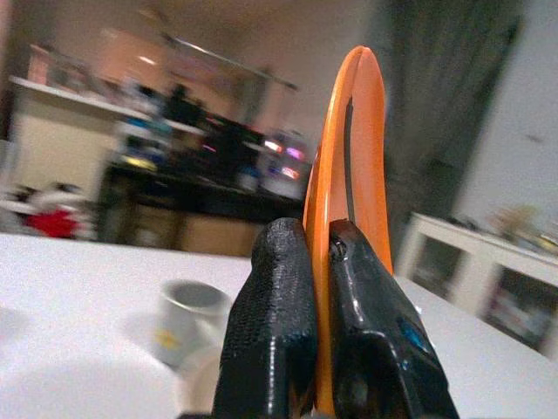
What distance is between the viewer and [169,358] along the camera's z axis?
369mm

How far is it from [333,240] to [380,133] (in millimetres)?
138

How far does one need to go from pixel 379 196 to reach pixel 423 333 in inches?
5.60

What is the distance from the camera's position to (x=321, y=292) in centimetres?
7.0

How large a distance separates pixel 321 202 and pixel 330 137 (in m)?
0.02

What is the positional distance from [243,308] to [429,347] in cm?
3.2

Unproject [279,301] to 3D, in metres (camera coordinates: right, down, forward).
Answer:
(0.000, 0.016, 0.061)

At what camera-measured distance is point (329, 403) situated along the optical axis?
0.07 metres

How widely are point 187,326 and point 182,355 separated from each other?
0.109 feet

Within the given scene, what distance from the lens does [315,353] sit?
0.06m

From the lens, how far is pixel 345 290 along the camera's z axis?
63mm

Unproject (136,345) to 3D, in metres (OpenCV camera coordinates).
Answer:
(-0.163, 0.155, 0.401)

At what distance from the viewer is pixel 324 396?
0.07 meters

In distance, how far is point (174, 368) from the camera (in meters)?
0.37

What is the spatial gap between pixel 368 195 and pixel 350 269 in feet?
0.39

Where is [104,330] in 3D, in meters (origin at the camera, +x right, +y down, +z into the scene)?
(-0.206, 0.142, 0.414)

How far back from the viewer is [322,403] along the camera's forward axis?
6.6 cm

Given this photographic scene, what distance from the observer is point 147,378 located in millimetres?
354
